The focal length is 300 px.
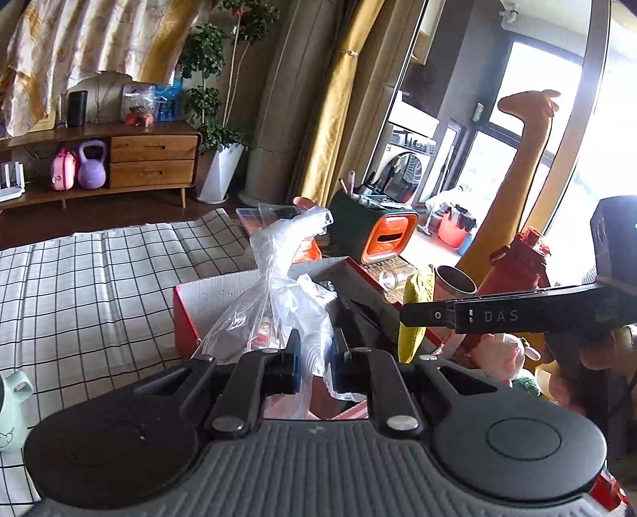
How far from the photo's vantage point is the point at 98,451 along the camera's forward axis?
4.2cm

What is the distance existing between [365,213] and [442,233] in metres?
2.24

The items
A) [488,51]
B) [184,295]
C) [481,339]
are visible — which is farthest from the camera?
[488,51]

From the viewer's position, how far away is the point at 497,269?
18.54 inches

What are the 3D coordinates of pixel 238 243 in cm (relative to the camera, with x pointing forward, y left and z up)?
(58.8, 15.5, 4.3)

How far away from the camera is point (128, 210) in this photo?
1423 mm

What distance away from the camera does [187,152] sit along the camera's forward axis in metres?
1.44

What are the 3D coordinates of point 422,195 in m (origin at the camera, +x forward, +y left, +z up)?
(2.585, -0.988, 0.637)

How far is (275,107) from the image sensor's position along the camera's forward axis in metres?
1.57

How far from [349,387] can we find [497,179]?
303.9 cm

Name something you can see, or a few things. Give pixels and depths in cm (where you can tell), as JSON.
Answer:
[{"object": "crumpled clear plastic bag", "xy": [279, 294]}, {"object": "checked tablecloth", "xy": [92, 286], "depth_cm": 38.0}, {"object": "pink plush", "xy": [500, 354], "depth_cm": 43.2}, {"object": "red cardboard box", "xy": [185, 322], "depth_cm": 28.4}, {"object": "mint mug", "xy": [12, 414]}, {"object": "red bottle", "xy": [518, 267], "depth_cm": 43.7}]

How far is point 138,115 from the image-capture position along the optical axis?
4.093ft

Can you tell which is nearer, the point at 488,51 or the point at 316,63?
the point at 316,63

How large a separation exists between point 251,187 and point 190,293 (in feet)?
5.41

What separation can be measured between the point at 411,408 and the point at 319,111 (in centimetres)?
167.8

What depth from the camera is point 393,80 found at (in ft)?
4.68

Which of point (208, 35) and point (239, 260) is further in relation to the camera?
point (208, 35)

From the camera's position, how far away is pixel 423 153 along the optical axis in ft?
6.79
